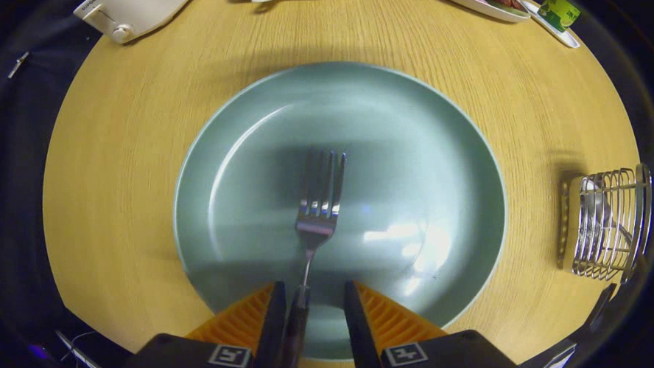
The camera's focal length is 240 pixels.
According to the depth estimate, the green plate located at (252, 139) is 15 cm from the camera.
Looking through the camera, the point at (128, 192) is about 17 cm away.
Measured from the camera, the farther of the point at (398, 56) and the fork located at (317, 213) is the point at (398, 56).
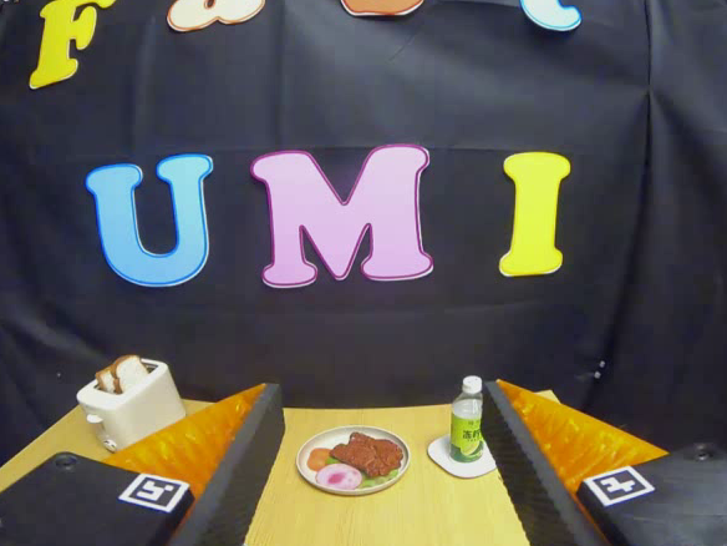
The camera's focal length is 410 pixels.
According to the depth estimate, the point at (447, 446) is 69 cm from the camera.
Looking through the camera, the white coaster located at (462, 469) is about 62 cm away.
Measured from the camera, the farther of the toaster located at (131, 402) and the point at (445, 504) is the toaster located at (131, 402).
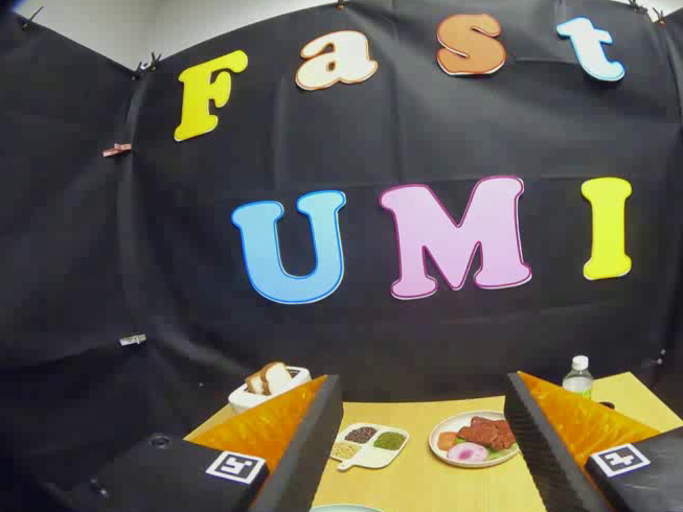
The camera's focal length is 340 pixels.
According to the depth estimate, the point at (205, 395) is 111 cm from the camera.
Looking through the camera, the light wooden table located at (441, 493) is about 44 cm away.
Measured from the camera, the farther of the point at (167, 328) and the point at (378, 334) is the point at (167, 328).
